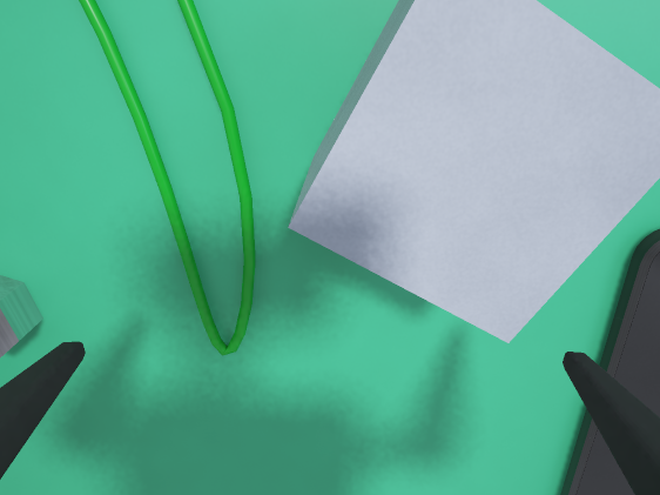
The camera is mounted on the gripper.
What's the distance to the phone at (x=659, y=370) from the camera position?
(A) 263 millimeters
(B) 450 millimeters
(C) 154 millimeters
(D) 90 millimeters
C
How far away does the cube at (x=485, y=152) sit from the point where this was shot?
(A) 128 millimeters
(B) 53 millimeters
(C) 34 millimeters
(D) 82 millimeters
D
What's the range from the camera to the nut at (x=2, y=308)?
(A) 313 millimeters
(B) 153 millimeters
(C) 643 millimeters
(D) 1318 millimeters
B
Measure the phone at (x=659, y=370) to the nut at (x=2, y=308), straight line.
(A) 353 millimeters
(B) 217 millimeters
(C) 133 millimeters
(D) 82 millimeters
B
